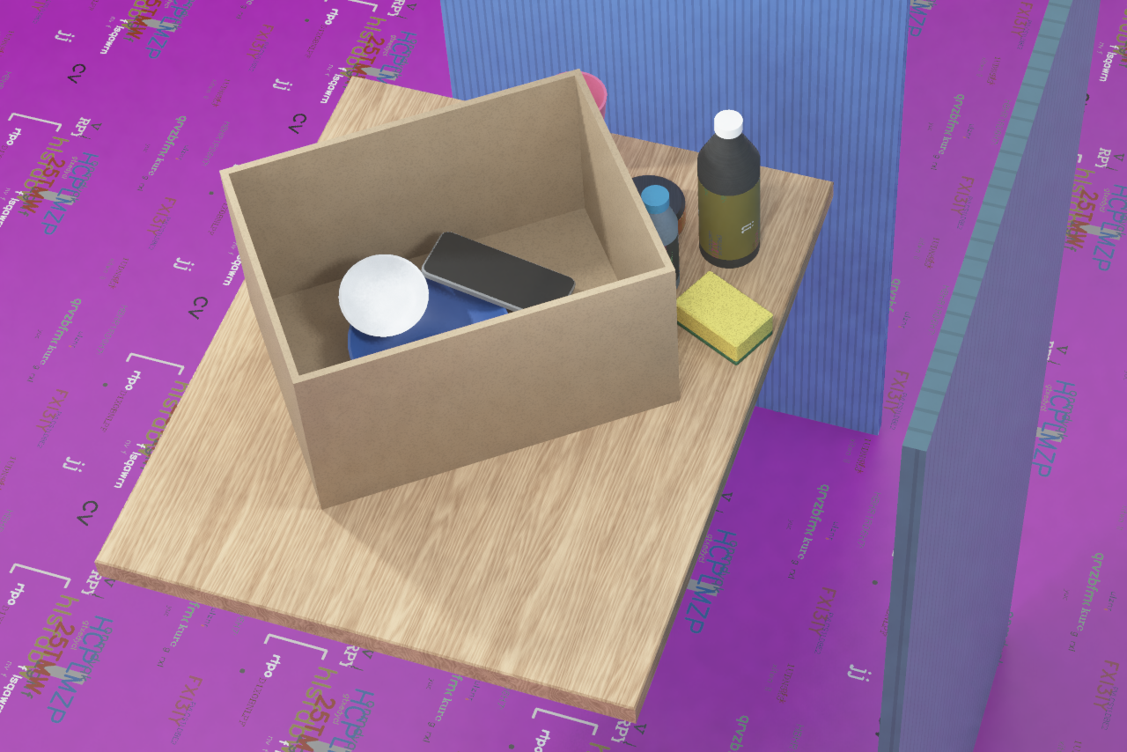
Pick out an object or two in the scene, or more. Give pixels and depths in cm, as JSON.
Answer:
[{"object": "bottle", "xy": [729, 195], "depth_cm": 286.1}, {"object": "bowl", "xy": [383, 295], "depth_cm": 289.2}]

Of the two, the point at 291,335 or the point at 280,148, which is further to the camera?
the point at 280,148

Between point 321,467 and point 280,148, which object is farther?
point 280,148

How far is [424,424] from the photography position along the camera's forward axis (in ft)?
8.99

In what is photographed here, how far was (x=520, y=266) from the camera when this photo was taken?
2916 mm

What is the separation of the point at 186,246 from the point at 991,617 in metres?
1.51

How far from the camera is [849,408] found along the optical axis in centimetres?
384.7

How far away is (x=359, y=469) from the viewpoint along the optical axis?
2762 mm

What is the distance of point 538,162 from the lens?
293.7 cm

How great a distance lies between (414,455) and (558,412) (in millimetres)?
159

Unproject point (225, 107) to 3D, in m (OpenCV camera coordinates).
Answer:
(-0.551, -0.438, 4.343)

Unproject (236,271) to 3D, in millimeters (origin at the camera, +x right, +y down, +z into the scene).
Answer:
(-508, -162, 4132)

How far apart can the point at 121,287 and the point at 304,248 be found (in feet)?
4.17

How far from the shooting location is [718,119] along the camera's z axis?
2819 millimetres

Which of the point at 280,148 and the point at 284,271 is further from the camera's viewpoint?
the point at 280,148

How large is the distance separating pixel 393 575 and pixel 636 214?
17.66 inches

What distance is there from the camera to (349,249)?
9.664 feet

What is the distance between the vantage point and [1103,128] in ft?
13.82
